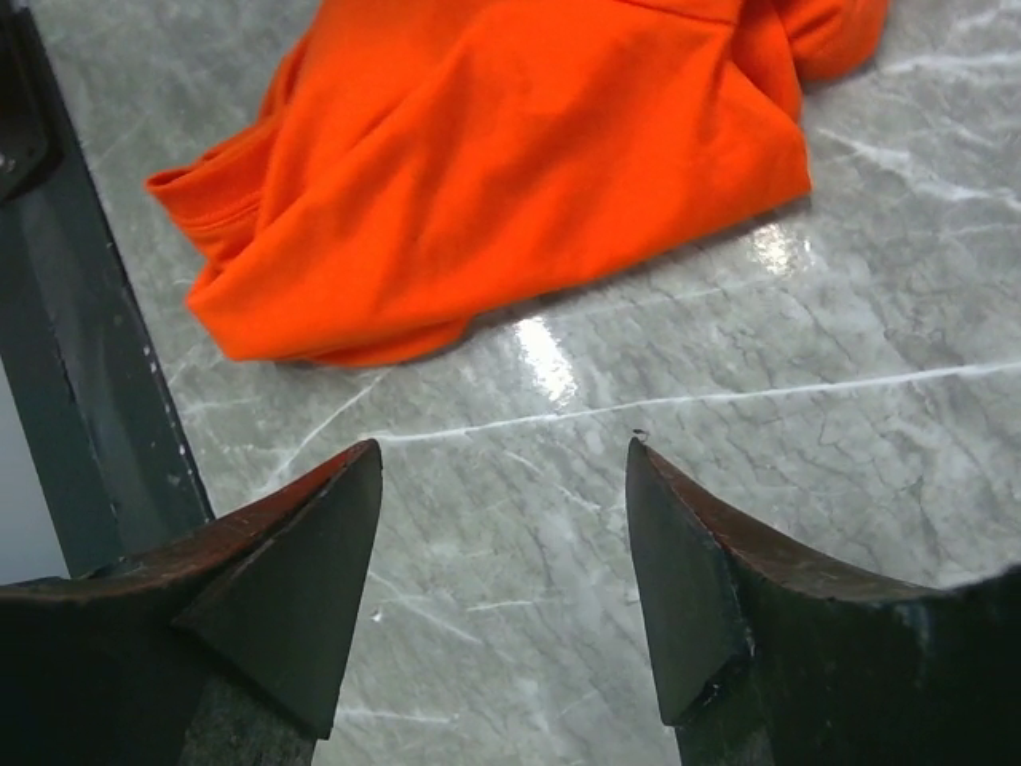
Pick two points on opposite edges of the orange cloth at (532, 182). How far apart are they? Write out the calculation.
Actual size ≈ 26.1 cm
Opposite edges: (149, 182), (808, 182)
Apparent size = 808 - 149 = 659 px
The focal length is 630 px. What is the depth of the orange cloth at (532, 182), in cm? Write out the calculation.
Distance = focal length * actual size / apparent size = 630 * 26.1 / 659 = 25.0 cm
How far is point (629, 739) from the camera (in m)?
0.243
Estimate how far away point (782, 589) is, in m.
0.065
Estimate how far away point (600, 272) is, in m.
0.242
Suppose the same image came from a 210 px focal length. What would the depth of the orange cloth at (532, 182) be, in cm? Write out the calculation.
Distance = focal length * actual size / apparent size = 210 * 26.1 / 659 = 8.3 cm
